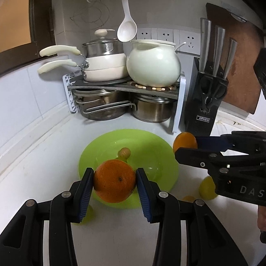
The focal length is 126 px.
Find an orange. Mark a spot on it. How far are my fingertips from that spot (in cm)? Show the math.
Where the fingertips would meet: pixel (114, 171), depth ≈ 13.1 cm
Orange: pixel (115, 180), depth ≈ 9.9 cm
Forward = object depth − fingertip depth = 9.9 − 13.1 = -3.2 cm
Right of the fingertips ≈ 0.1 cm
Down from the fingertips ≈ -0.1 cm
Straight-line distance = √(forward² + right² + down²) = √((-3.2)² + 0.1² + (-0.1)²) = 3.2 cm
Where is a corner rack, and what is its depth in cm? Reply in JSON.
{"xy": [126, 85], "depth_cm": 33.7}
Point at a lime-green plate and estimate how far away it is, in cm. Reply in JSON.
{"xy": [157, 147], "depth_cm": 29.7}
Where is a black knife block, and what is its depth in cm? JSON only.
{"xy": [204, 98], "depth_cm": 24.8}
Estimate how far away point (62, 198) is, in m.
0.071
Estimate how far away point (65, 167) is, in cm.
28.7
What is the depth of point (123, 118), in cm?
43.9
